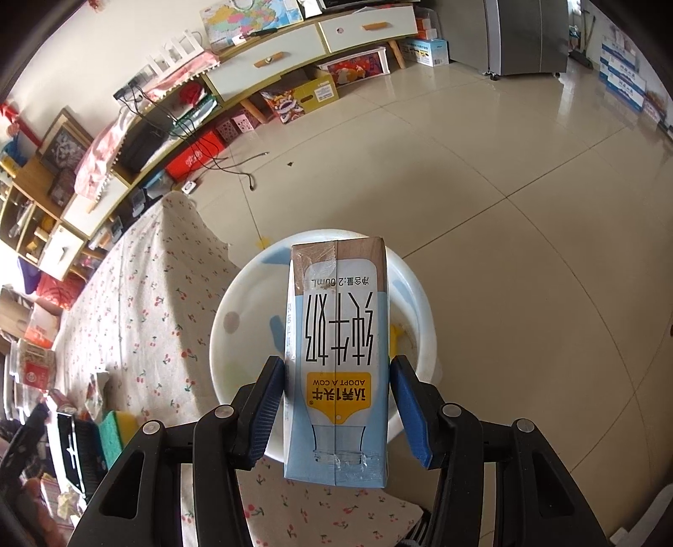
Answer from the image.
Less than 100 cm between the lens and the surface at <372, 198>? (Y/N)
Y
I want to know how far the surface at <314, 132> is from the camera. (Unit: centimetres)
Maybe 79.0 cm.
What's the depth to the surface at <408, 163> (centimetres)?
The depth is 61.9 cm.
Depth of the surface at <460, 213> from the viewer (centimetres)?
52.3 cm from the camera.
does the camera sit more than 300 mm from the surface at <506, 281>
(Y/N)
Y
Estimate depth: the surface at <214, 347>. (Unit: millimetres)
Roughly 207 mm.
